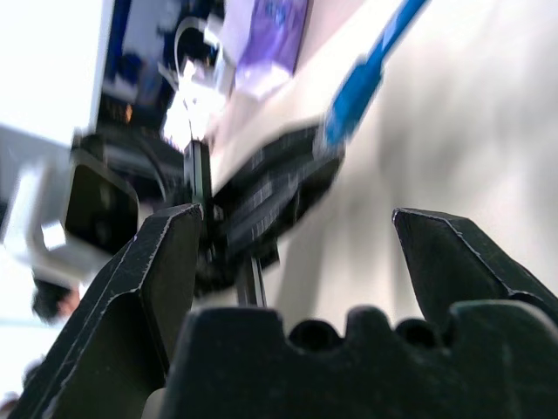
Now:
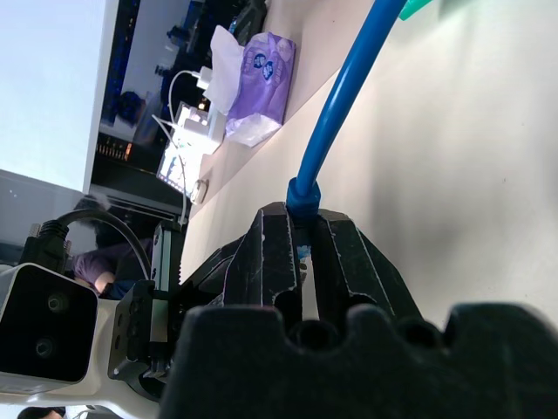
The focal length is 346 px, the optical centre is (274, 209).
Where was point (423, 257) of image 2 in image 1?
[433, 187]
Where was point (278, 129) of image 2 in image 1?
[289, 81]
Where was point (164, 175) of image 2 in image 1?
[167, 138]
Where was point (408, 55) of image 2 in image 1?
out of view
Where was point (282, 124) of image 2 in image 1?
[292, 75]
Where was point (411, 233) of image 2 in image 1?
[422, 166]
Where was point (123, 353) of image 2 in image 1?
hidden
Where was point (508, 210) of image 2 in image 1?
[521, 135]
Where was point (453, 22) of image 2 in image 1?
out of view
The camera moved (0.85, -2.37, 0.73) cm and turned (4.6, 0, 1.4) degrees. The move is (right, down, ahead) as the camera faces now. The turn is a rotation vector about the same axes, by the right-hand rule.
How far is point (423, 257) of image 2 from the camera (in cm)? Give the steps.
Match in image 1: (433, 187)
Lens distortion: small
Corrected for the turn = (433, 187) rotated by (-4.6, 0, -1.4) degrees = (432, 211)
Disparity in y = 211 - 257 = -46 px
Pixels from centre = 211 - 209 = 2 px
Depth = (focal length × move down - pixels from centre × move ahead) / disparity = (346 × (-2.37) - 2 × 0.73) / (-46) = (-820.02 - 1.46) / (-46) = -821.48 / (-46) = 17.9 cm
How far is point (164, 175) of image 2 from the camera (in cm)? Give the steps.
Match in image 1: (167, 138)
Lens distortion: small
Corrected for the turn = (167, 138) rotated by (-4.6, 0, -1.4) degrees = (167, 169)
Disparity in y = 169 - 175 = -6 px, too small to triangulate
Depth ≈ 95.9 cm
